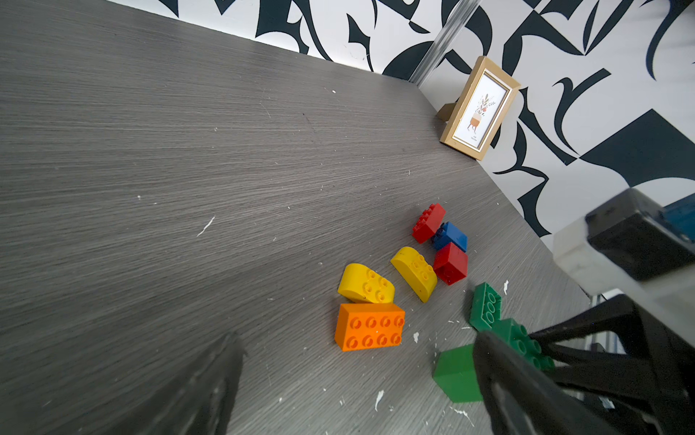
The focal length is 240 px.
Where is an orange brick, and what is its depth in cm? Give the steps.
Location: (370, 323)
Opposite edges: (336, 327), (402, 327)
Size in the image = 402 - 336 = 66 px
Real size ~ 6.4 cm
Distance from the camera = focal length * real size / size in the image = 240 * 6.4 / 66 = 23.3 cm
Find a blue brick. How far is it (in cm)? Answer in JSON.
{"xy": [450, 234], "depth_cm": 35.5}
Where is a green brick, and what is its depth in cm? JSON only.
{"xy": [454, 372], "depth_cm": 23.3}
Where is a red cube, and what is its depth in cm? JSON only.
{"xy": [452, 259], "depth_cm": 32.8}
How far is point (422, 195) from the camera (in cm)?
44.0
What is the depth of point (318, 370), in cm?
20.4
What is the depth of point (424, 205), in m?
0.426
